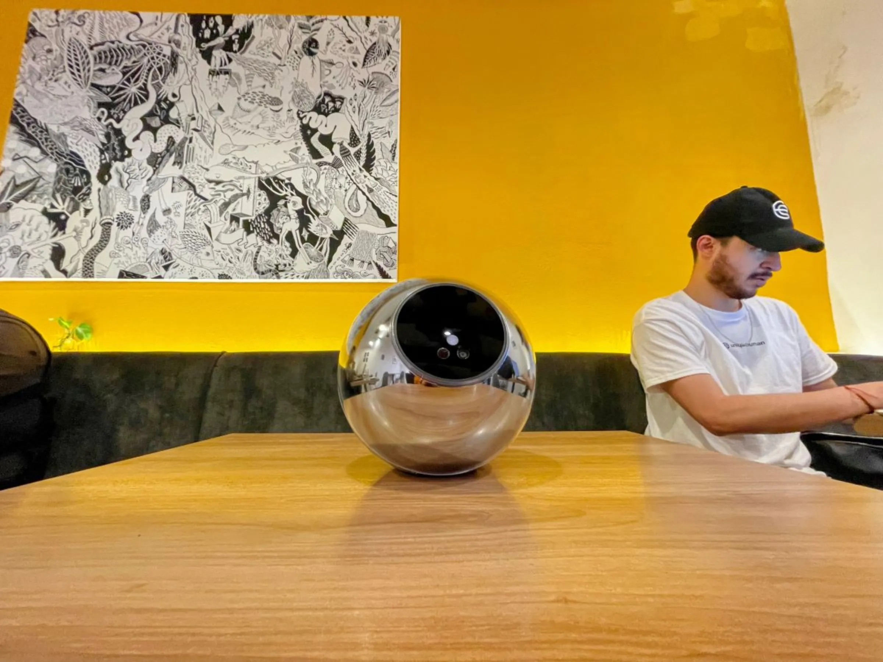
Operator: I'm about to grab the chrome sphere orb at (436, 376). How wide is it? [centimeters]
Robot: ~20.8 cm
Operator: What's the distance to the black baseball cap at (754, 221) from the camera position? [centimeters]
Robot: ~115.6 cm
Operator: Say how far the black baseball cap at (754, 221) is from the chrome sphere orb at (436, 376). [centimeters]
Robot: ~88.4 cm
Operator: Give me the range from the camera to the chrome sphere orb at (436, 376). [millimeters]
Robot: ~596 mm
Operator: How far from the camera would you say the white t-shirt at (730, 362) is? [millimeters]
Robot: ~1136 mm
